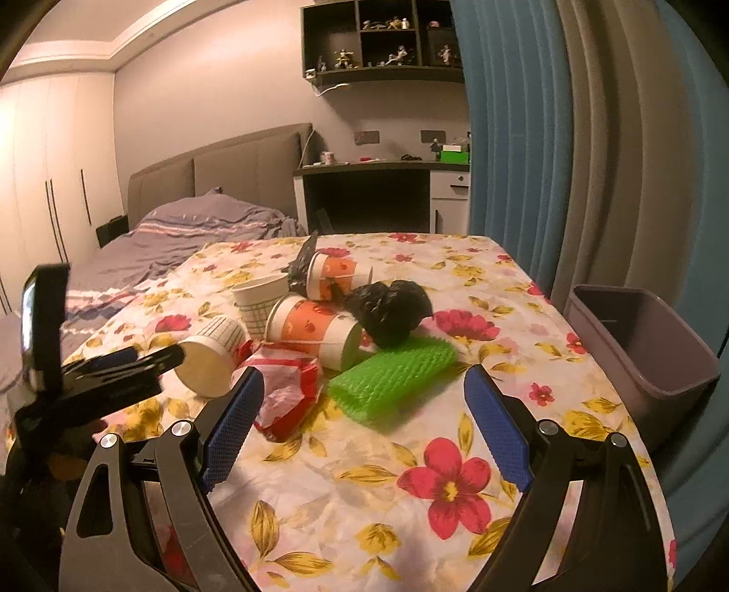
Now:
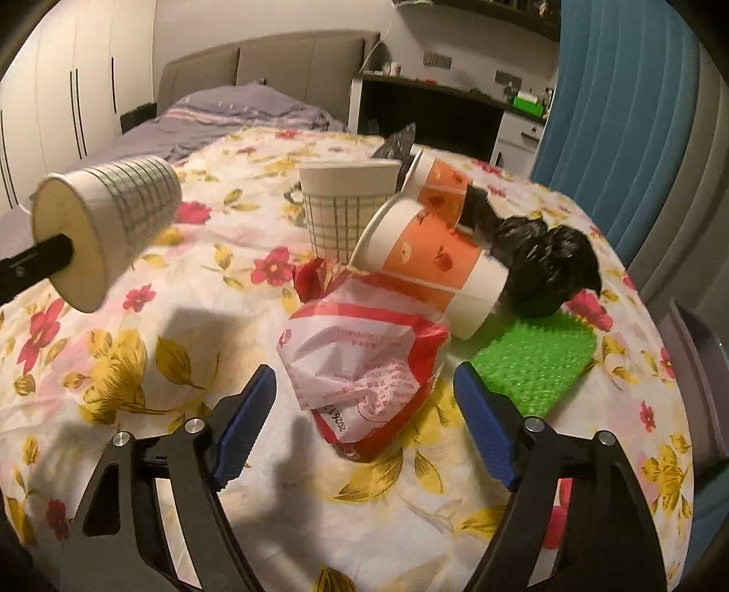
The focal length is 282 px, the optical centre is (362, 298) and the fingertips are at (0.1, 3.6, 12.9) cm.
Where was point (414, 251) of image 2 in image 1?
[294, 325]
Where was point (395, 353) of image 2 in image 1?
[290, 382]
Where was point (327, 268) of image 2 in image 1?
[254, 344]
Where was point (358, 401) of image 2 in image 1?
[264, 403]
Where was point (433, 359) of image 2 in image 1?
[315, 382]
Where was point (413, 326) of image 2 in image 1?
[298, 366]
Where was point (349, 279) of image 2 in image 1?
[261, 347]
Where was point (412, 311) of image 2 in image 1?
[296, 358]
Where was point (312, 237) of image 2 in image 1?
[246, 329]
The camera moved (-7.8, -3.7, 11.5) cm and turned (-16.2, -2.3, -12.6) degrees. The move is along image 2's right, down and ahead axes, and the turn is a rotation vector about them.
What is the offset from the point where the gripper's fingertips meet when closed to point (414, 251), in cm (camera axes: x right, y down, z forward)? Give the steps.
In image 1: (294, 325)
Lens distortion: small
With the camera's turn undone = (294, 325) rotated by (16.2, 2.3, 12.6) degrees = (309, 231)
Shift in x = 309 - 414 = -105 px
Pixels from centre = 309 - 362 = -53 px
Depth = (focal length * move right - pixels from centre * move ahead) / shift = (282 * (-7.8) - (-53) * 11.5) / (-105) = (-2199.6 - (-609.5)) / (-105) = -1590.1 / (-105) = 15.1 cm
Right of the camera = (x - centre x) * depth / focal length = (414 - 362) * 15.1 / 282 = 2.8 cm
Down from the camera = (y - centre y) * depth / focal length = (251 - 298) * 15.1 / 282 = -2.5 cm
From the fingertips = (right, down, depth) - fingertips = (2.8, -2.5, 15.1) - (0.1, 3.6, 12.9) = (2.7, -6.1, 2.2) cm
Between the fingers? no
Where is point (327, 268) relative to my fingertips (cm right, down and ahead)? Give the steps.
In image 1: (254, 344)
Lens distortion: too large to triangulate
Depth by eye ~ 15.4 cm
Right of the camera = (x - centre x) * depth / focal length = (327 - 362) * 15.4 / 282 = -1.9 cm
Down from the camera = (y - centre y) * depth / focal length = (268 - 298) * 15.4 / 282 = -1.6 cm
From the fingertips = (right, down, depth) - fingertips = (-1.9, -1.6, 15.4) - (0.1, 3.6, 12.9) = (-2.0, -5.2, 2.5) cm
Between the fingers? no
